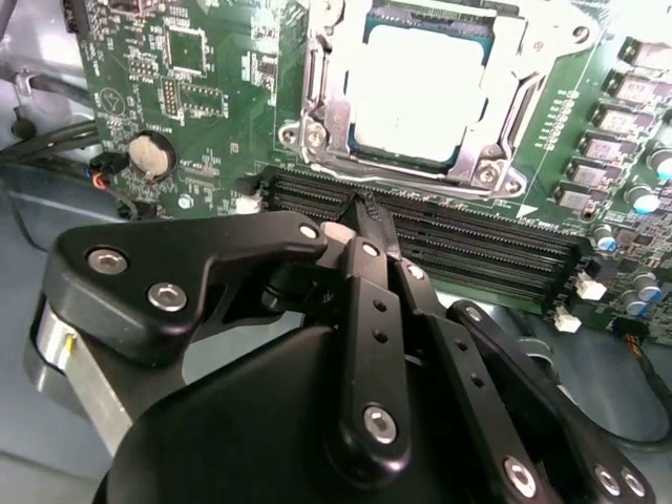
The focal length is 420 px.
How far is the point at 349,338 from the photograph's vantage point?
0.08m

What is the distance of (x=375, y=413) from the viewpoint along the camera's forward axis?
66 millimetres

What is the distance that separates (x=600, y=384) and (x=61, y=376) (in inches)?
7.66

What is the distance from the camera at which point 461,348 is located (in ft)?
0.32

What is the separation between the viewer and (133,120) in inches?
7.56

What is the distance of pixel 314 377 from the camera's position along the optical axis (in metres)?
0.08

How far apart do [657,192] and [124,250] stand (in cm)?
18.1

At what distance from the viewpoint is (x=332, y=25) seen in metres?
0.14

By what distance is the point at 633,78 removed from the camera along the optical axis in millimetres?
131

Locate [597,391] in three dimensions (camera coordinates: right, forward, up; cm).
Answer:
(11.1, 17.3, -6.0)

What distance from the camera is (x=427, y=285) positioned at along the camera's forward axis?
127 mm

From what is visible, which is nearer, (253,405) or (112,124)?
(253,405)

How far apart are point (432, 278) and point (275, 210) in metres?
0.08

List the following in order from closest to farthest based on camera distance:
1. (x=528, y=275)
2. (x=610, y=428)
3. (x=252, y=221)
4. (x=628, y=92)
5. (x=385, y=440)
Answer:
(x=385, y=440) < (x=252, y=221) < (x=628, y=92) < (x=610, y=428) < (x=528, y=275)

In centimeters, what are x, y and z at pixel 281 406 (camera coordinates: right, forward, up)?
(-0.9, 6.9, -2.6)

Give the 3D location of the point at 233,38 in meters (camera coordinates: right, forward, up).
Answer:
(-0.039, 0.160, 0.081)

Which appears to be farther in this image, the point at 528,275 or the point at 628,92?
the point at 528,275

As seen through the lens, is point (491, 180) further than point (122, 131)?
No

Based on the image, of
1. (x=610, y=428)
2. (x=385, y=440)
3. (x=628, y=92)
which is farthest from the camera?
(x=610, y=428)

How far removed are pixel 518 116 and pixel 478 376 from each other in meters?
0.10

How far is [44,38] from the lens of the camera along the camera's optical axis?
7.64 inches

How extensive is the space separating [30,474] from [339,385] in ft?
0.35

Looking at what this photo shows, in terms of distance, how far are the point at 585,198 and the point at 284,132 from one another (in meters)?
0.12
